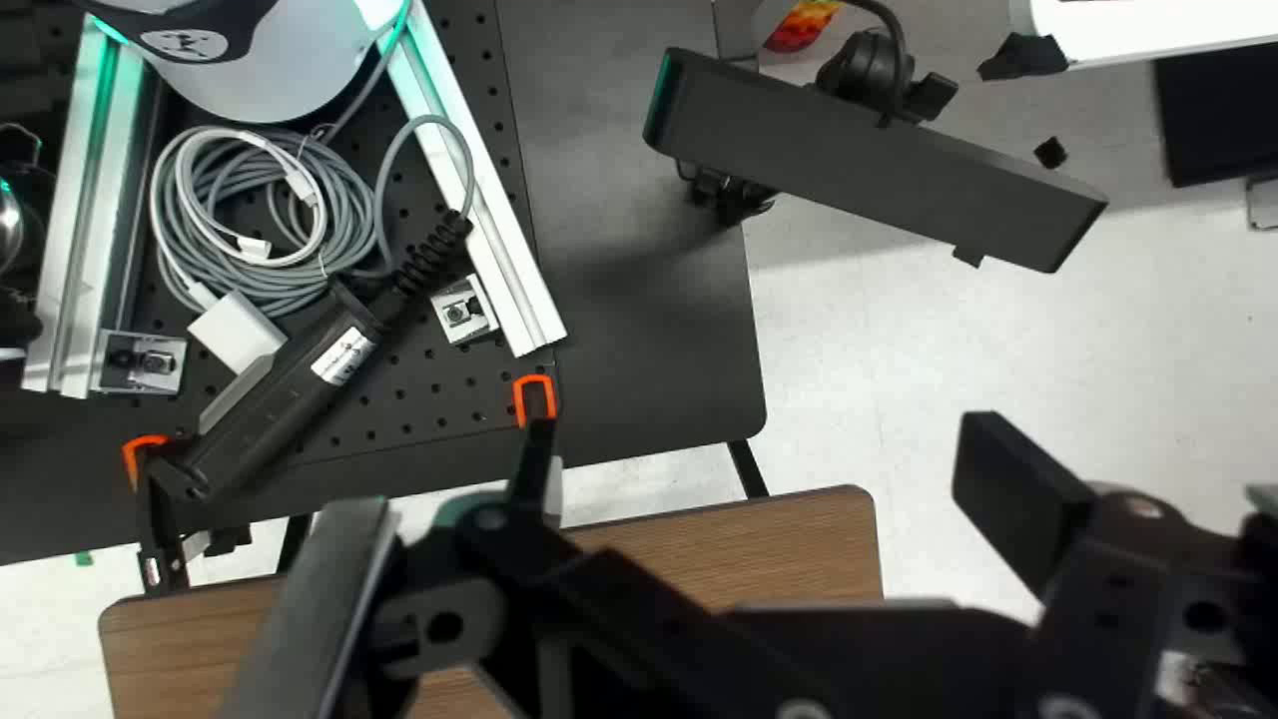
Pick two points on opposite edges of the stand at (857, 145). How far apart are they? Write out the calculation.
Physical size ~ 16.5 cm
Endpoints: (649, 110), (1082, 183)
Size in pixels = sqrt((1082 - 649)**2 + (183 - 110)**2) = 439 px
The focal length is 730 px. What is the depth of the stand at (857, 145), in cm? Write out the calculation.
Distance = focal length * physical size / size in pixels = 730 * 16.5 / 439 = 27.4 cm
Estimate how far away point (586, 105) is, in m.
0.545
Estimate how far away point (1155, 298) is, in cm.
141.8
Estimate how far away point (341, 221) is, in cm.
49.7
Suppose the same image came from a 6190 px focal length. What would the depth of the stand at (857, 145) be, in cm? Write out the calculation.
Distance = focal length * physical size / size in pixels = 6190 * 16.5 / 439 = 232.7 cm
